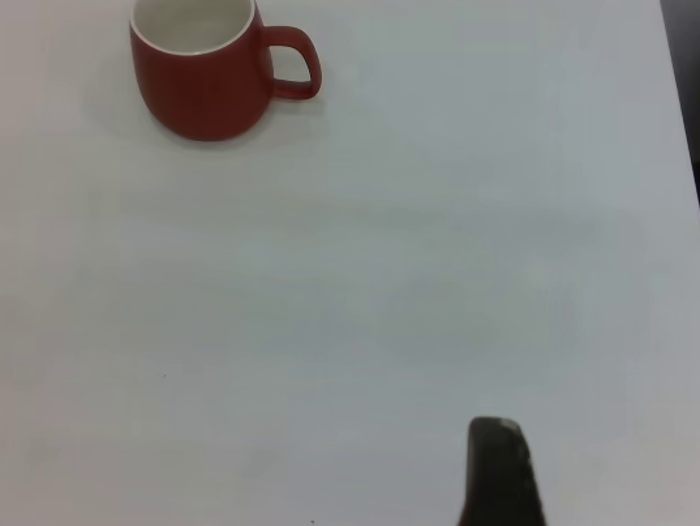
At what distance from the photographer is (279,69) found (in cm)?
60.1

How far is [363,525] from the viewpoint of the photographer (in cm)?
44.4

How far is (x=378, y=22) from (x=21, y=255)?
1.041 ft

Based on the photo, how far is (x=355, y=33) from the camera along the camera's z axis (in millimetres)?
621

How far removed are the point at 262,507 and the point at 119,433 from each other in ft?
0.309

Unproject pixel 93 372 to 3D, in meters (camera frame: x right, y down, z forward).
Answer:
(-0.154, 0.066, 0.483)

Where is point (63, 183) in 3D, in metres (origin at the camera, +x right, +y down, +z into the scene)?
(-0.195, -0.054, 0.547)

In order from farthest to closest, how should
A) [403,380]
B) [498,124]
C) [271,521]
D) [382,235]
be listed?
[498,124]
[382,235]
[403,380]
[271,521]

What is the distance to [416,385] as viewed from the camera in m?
0.483

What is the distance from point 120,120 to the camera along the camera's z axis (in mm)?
574

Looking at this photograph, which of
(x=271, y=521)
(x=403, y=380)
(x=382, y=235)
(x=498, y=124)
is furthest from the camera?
(x=498, y=124)

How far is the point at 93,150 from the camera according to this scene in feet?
1.839

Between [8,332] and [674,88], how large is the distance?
0.500 metres

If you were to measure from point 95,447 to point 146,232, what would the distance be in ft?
0.471

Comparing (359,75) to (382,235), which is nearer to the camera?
(382,235)

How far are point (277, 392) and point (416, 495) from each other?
4.00 inches

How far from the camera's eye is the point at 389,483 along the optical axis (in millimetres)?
455

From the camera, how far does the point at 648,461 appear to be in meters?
0.464

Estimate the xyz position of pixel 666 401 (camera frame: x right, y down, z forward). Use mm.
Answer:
(192, 84, 482)

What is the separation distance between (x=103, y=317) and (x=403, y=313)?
0.616 ft

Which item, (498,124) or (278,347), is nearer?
(278,347)

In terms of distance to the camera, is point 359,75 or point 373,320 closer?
point 373,320

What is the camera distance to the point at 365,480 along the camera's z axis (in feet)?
1.495
